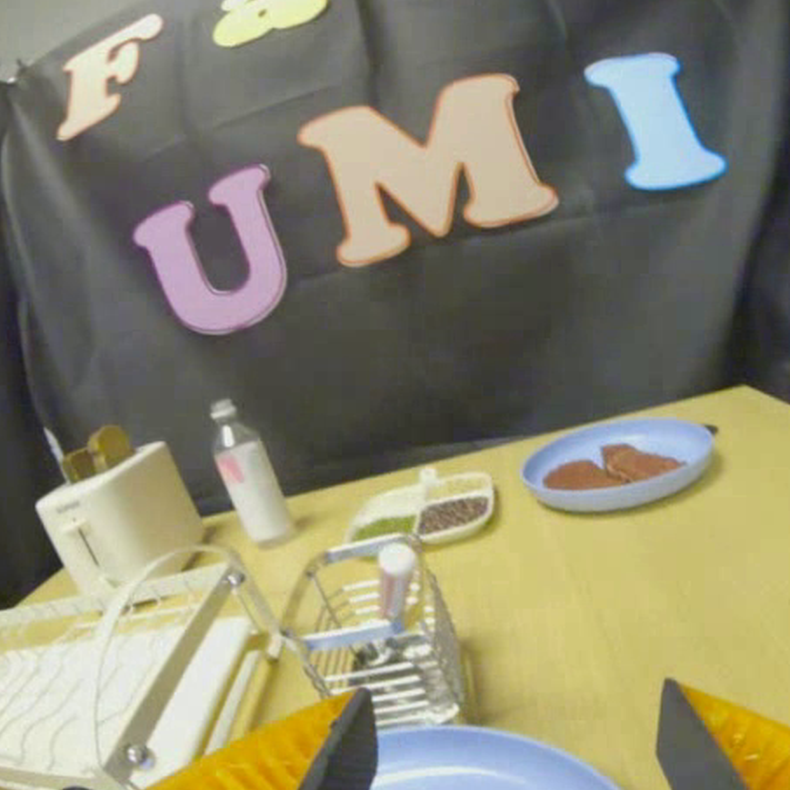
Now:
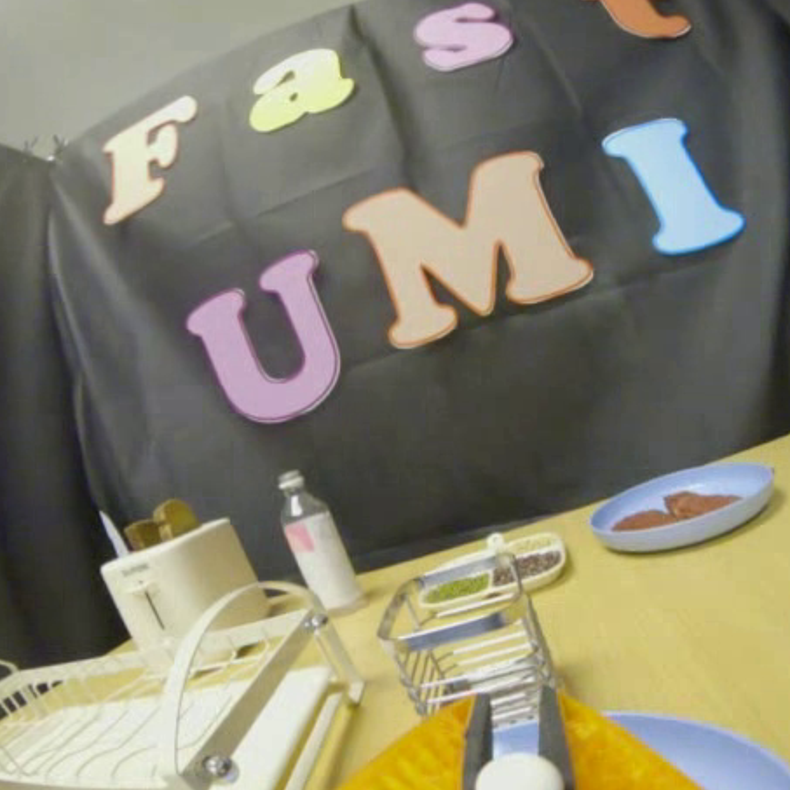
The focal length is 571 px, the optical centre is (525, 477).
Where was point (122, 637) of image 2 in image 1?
[60, 568]
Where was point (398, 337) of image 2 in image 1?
[347, 254]
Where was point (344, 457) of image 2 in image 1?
[286, 370]
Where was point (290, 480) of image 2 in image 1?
[222, 409]
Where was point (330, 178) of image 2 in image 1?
[291, 93]
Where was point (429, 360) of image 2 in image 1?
[379, 277]
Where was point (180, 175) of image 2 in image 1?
[137, 90]
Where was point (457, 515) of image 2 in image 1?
[399, 430]
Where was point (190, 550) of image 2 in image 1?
[122, 484]
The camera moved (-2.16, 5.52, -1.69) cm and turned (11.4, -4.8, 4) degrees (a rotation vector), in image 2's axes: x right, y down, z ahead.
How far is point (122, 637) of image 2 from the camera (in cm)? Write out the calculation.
Same point in image 1: (60, 568)
Lens distortion: too large to triangulate
Estimated depth ≈ 88.0 cm
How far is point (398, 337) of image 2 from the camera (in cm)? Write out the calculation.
Same point in image 1: (347, 254)
Lens distortion: too large to triangulate
Estimated depth ≈ 96.4 cm
